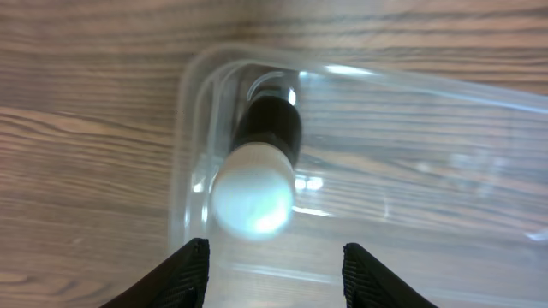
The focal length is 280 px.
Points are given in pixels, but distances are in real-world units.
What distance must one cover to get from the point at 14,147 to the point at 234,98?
0.568 feet

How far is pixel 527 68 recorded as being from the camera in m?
0.191

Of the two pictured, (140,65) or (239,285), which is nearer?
(140,65)

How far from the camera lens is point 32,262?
25.1cm

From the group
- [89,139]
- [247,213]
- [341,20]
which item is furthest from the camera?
[89,139]

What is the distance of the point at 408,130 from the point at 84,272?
31.0 centimetres

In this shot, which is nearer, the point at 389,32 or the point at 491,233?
the point at 389,32

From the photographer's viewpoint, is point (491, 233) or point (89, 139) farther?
point (491, 233)

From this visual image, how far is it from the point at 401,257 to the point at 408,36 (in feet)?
0.616

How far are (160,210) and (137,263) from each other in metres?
0.065

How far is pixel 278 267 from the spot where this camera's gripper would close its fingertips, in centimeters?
17.5

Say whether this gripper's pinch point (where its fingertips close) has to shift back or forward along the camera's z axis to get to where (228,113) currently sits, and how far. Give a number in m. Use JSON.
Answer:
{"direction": "forward", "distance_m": 0.107}

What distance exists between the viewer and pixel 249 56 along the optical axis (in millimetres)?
188

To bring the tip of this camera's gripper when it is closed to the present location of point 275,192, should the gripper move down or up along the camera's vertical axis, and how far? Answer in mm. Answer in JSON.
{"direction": "up", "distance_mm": 21}

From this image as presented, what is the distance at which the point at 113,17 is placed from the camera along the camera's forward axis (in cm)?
17.8

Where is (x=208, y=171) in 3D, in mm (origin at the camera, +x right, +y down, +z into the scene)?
(-52, 13, 219)

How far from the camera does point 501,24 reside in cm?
18.2

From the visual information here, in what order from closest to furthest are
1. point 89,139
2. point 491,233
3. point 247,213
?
1. point 247,213
2. point 89,139
3. point 491,233

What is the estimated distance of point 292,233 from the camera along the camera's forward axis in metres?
0.242

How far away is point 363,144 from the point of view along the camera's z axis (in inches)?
8.32

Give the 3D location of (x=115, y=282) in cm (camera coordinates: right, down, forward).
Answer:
(-15.2, 12.2, 26.1)

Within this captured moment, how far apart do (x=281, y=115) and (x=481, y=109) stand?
0.150 metres

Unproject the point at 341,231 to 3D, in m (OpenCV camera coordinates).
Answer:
(0.057, 0.067, 0.242)

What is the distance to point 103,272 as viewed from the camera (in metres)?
0.256

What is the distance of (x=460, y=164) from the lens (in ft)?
0.715

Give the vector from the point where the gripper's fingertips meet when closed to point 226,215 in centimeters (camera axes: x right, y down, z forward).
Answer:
(-1.6, -1.3, -0.1)

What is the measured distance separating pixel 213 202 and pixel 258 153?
0.023m
